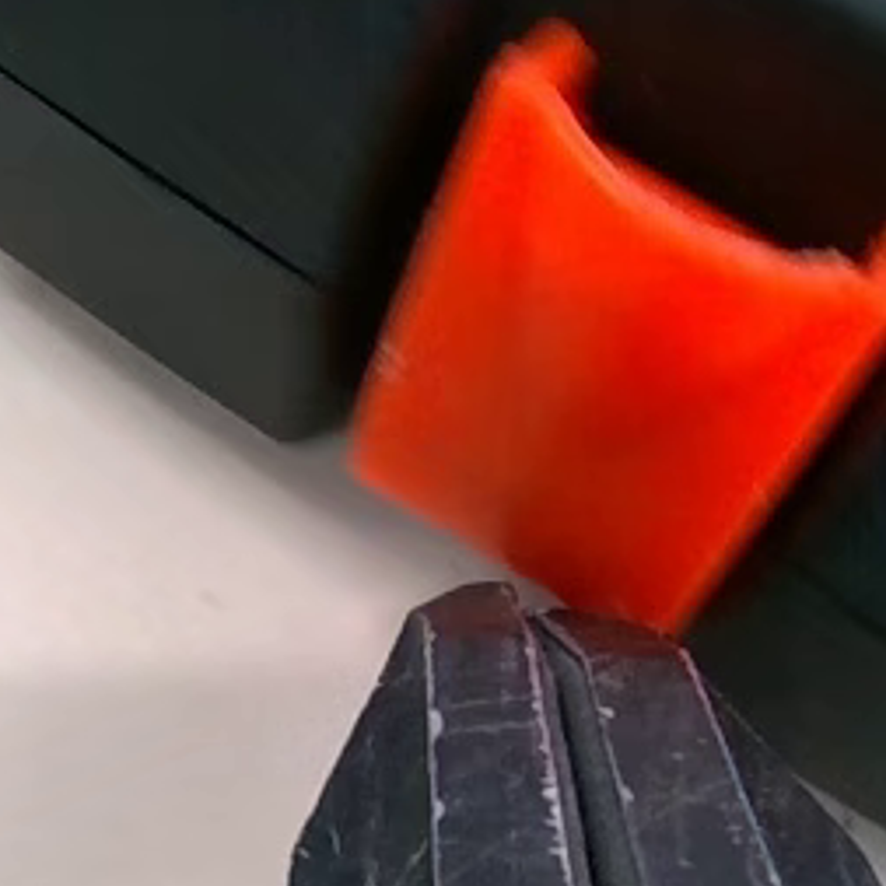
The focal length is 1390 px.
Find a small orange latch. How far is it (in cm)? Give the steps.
Pixel: (611, 376)
Edges: (426, 232), (808, 454)
Size in pixels = sqrt((808 - 426)^2 + (454 - 232)^2) = 442 px
Actual size: about 2.6 cm
Depth = focal length * actual size / size in pixels = 1390 * 2.6 / 442 = 8.2 cm
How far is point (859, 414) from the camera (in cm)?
8.2
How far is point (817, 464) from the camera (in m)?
0.087
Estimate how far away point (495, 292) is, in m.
0.081
